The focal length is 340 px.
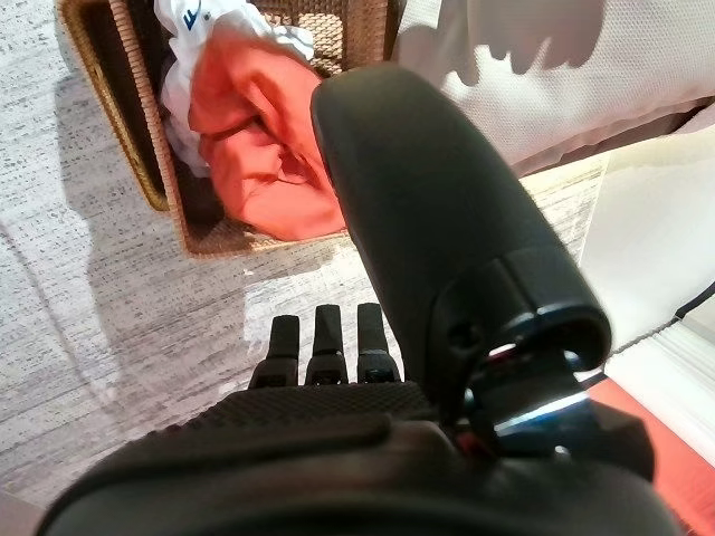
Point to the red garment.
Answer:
(263, 146)

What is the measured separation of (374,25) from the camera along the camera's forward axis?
0.46 metres

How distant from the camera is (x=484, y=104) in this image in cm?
42.2

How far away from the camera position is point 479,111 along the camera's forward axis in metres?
0.43

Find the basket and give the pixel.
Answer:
[124, 124]
